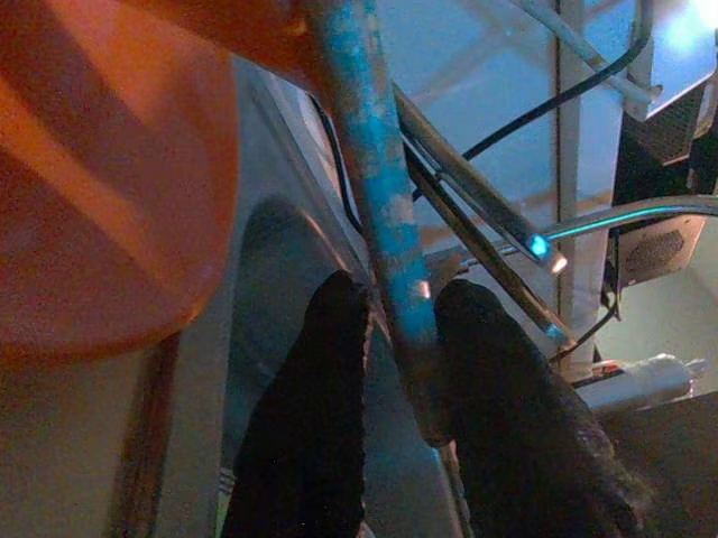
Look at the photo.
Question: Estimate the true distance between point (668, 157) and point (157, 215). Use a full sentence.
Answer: The straight-line distance between point (668, 157) and point (157, 215) is 23.4 in.

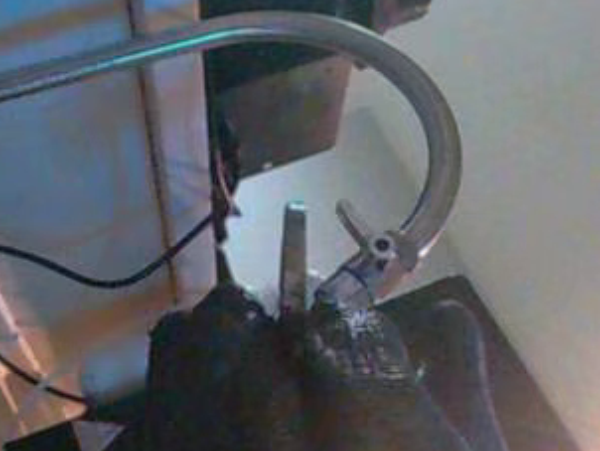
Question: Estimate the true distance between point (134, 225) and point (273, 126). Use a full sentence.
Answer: The straight-line distance between point (134, 225) and point (273, 126) is 6.6 in.

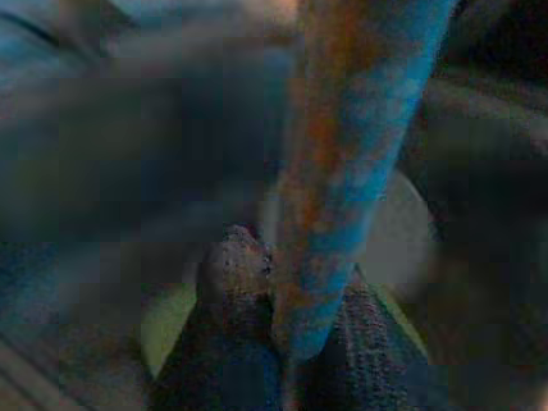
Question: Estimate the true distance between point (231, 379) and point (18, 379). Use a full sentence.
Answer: The straight-line distance between point (231, 379) and point (18, 379) is 6.0 in.

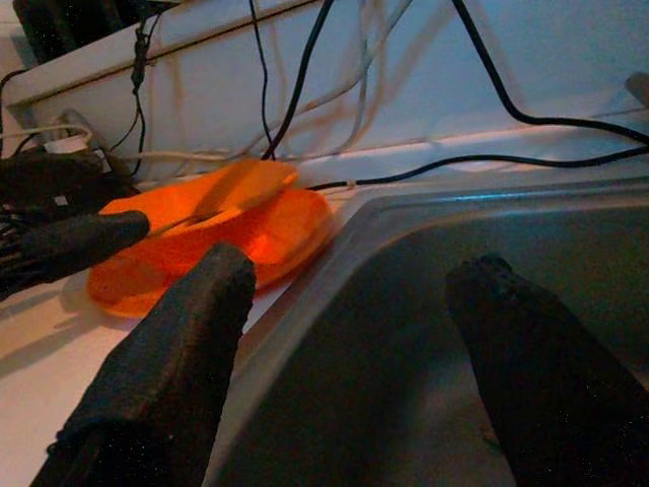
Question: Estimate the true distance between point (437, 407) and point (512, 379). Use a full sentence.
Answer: The straight-line distance between point (437, 407) and point (512, 379) is 12.0 in.

